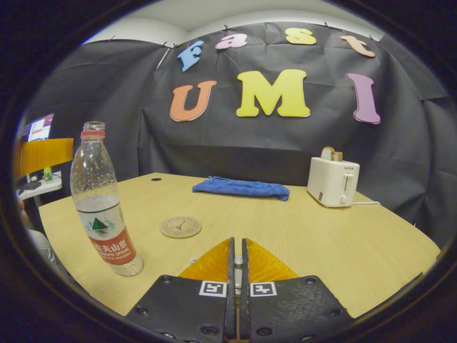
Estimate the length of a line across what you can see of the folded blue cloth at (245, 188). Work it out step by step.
Physical size ≈ 34.9 cm
Edge pixels: (199, 183), (290, 193)
Apparent size = √((290 − 199)² + (193 − 183)²) = 92 px
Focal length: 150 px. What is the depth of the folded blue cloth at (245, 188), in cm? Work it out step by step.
Distance from the camera = focal length × physical size ÷ apparent size = 150 × 34.9 ÷ 92 = 56.9 cm
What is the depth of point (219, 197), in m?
0.510
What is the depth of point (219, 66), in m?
0.698
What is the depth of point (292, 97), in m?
0.592
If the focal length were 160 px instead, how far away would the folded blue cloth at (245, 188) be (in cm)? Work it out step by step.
Distance from the camera = focal length × physical size ÷ apparent size = 160 × 34.9 ÷ 92 = 60.7 cm
